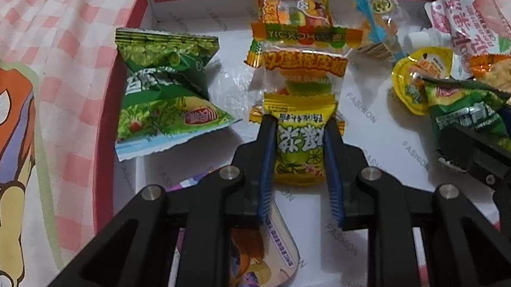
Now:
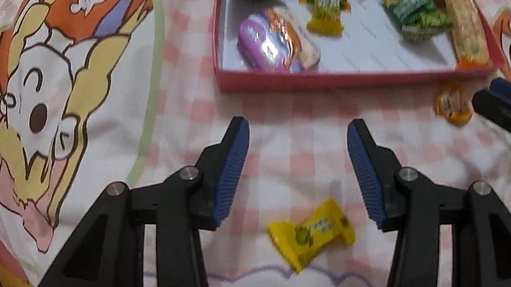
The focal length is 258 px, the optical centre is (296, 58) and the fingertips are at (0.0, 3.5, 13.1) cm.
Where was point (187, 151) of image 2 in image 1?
out of view
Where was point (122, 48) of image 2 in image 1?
[22, 208]
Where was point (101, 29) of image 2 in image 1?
[2, 170]
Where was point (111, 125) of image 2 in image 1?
out of view
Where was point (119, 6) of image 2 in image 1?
[16, 135]
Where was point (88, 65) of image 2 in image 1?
[1, 218]
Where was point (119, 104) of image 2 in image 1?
out of view
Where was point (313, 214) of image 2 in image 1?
out of view
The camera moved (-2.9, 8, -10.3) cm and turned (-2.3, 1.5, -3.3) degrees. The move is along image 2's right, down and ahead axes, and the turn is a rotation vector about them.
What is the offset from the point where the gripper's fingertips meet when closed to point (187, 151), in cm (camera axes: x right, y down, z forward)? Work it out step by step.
Match in image 1: out of view, so can't triangulate
Depth by eye ~ 14.3 cm
Right of the camera ~ -6.8 cm
Down from the camera ~ 5.8 cm
Offset = (right, down, depth) - fingertips = (-6.8, 5.8, 14.3) - (0.0, 3.5, 13.1) = (-6.8, 2.3, 1.2) cm
Would the fingertips close on that exact spot? no
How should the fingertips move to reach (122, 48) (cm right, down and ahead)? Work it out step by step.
Match in image 1: (22, 208)
Lens distortion: too large to triangulate
Depth by eye ~ 16.1 cm
Right of the camera ~ -13.0 cm
Down from the camera ~ -0.8 cm
Offset = (right, down, depth) - fingertips = (-13.0, -0.8, 16.1) - (0.0, 3.5, 13.1) = (-13.0, -4.3, 3.0) cm
Would the fingertips close on that exact spot? no
